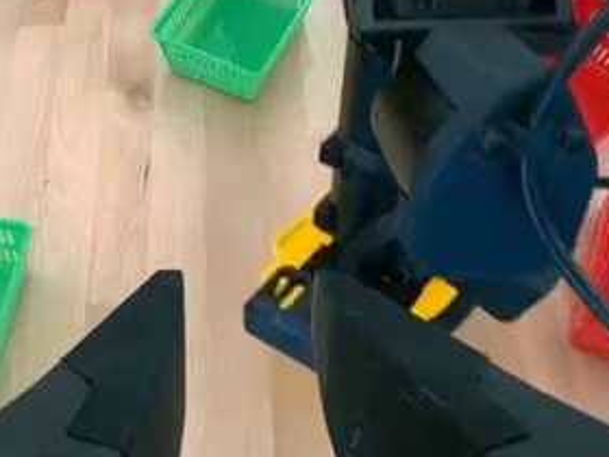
Seen from the camera, the spot at pixel column 151, row 11 lies at a depth of 70.5 cm.
The distance between the lens and the spot at pixel column 5, row 194 is 58.3 cm.
The distance from the camera to the spot at pixel column 66, row 149 is 61.3 cm.
Seen from the camera, the spot at pixel column 446, row 401 lies at a depth of 7.1 cm.
In camera coordinates, the spot at pixel column 594, row 347 has a depth of 57.8 cm.
Measured from the camera, the spot at pixel column 114, row 225 is 58.3 cm away.
The camera is separated from the spot at pixel column 168, row 48 by 63.7 cm.
